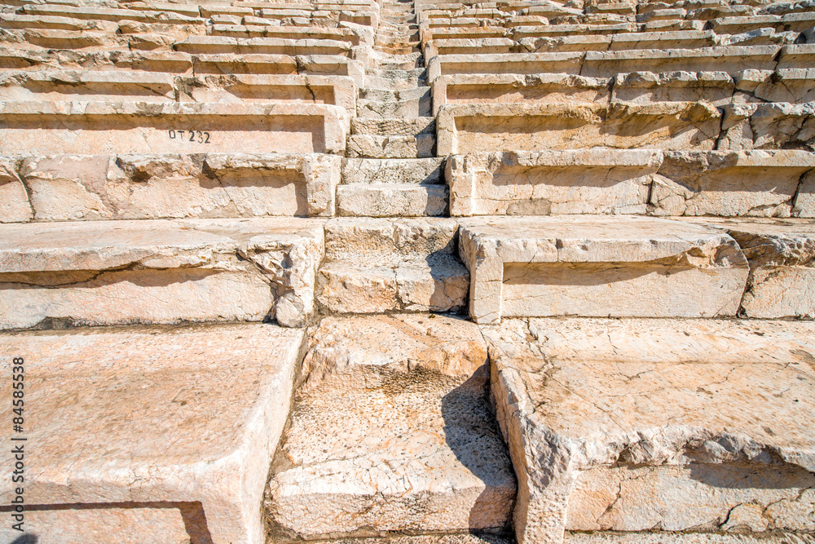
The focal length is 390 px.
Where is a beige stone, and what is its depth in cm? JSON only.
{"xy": [599, 267], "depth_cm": 177.3}
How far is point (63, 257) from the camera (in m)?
1.606
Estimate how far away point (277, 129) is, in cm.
247.8
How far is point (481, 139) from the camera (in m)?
2.545
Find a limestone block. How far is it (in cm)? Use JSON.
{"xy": [179, 185], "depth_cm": 211.6}
